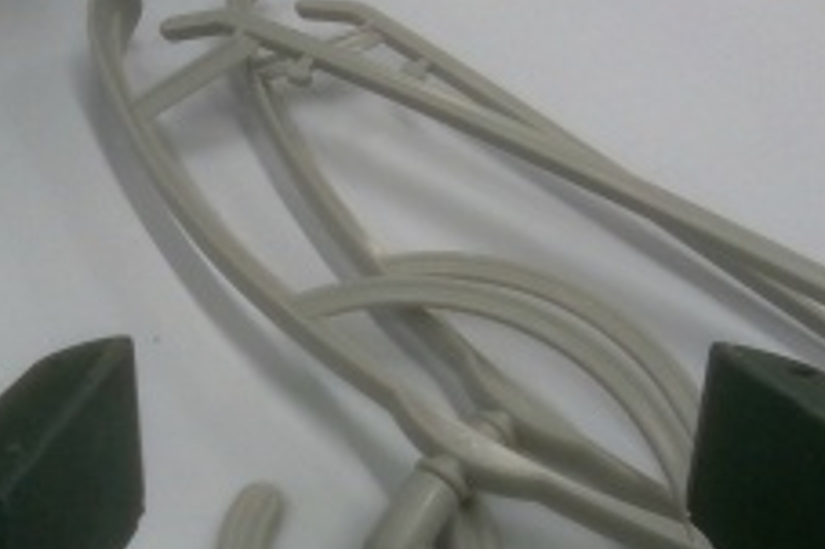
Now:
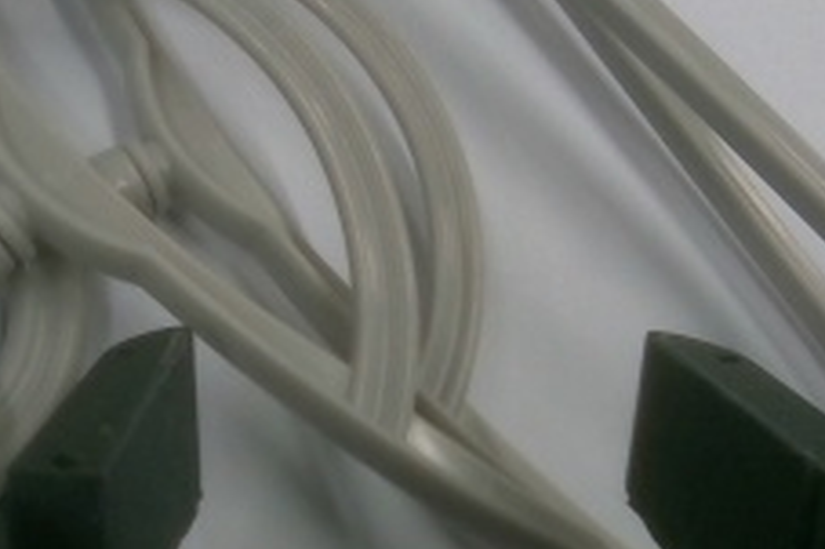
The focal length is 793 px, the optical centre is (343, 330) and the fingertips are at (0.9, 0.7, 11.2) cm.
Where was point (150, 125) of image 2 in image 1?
[492, 398]
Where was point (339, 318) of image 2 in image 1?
[657, 497]
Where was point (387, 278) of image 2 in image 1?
[687, 462]
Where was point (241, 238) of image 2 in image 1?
[567, 459]
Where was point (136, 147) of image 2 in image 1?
[488, 415]
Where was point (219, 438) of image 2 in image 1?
out of view
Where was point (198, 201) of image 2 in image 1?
[534, 441]
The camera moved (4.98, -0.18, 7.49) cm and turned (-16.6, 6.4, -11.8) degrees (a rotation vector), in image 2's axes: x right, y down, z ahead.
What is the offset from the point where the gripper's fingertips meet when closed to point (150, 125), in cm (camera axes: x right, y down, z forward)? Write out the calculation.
Match in image 1: (492, 398)
Lens distortion: small
With the camera's turn undone = (492, 398) rotated by (16.6, -6.4, 11.8) degrees = (410, 188)
Shift in x = 410 - 150 = 260 px
Pixels from centre = 410 - 343 = 67 px
Depth = (focal length * move right - pixels from centre * move ahead) / shift = (793 * 4.98 - 67 * 7.49) / 260 = (3949.14 - 501.83) / 260 = 3447.31 / 260 = 13.3 cm
Right of the camera = (x - centre x) * depth / focal length = (150 - 343) * 13.3 / 793 = -3.2 cm
Down from the camera = (y - centre y) * depth / focal length = (125 - 330) * 13.3 / 793 = -3.4 cm
From the fingertips = (right, down, depth) - fingertips = (-3.2, -3.4, 13.3) - (0.9, 0.7, 11.2) = (-4.1, -4.1, 2.1) cm
Between the fingers? no
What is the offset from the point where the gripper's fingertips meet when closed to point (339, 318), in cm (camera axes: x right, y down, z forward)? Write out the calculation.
Match in image 1: (657, 497)
Lens distortion: small
With the camera's turn undone = (657, 497) rotated by (16.6, -6.4, 11.8) degrees = (537, 312)
Shift in x = 537 - 339 = 198 px
Pixels from centre = 537 - 343 = 194 px
Depth = (focal length * move right - pixels from centre * move ahead) / shift = (793 * 4.98 - 194 * 7.49) / 198 = (3949.14 - 1453.06) / 198 = 2496.08 / 198 = 12.6 cm
Right of the camera = (x - centre x) * depth / focal length = (339 - 343) * 12.6 / 793 = -0.1 cm
Down from the camera = (y - centre y) * depth / focal length = (318 - 330) * 12.6 / 793 = -0.2 cm
From the fingertips = (right, down, depth) - fingertips = (-0.1, -0.2, 12.6) - (0.9, 0.7, 11.2) = (-1.0, -0.9, 1.4) cm
Between the fingers? no
